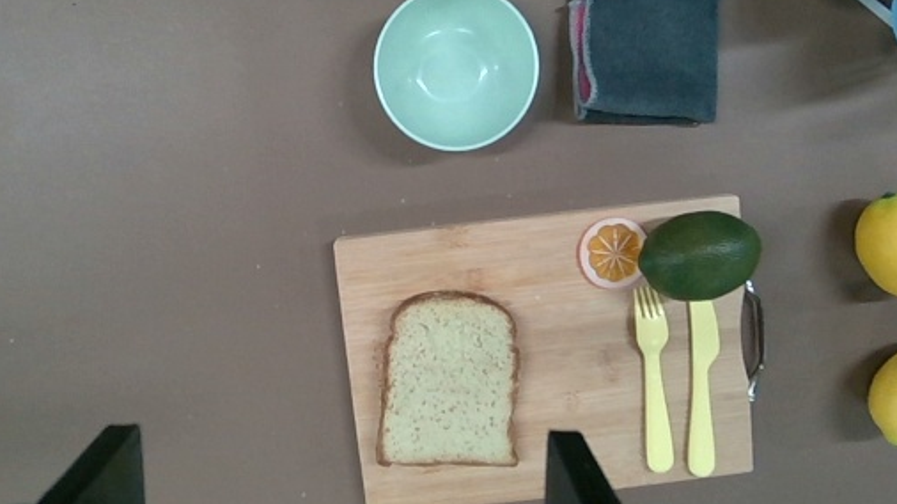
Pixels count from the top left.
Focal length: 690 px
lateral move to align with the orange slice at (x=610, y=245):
right by 18.6 cm
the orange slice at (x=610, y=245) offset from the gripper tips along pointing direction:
38.1 cm
